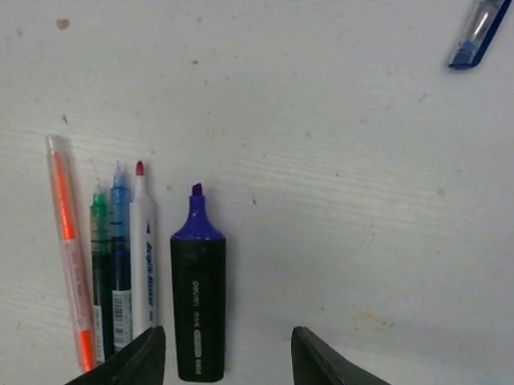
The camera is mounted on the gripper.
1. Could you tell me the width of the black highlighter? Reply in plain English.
That'd be about 26 millimeters.
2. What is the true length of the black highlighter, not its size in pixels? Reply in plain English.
Approximately 97 millimeters.
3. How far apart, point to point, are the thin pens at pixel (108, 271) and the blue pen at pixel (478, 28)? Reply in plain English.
My estimate is 208 millimeters.
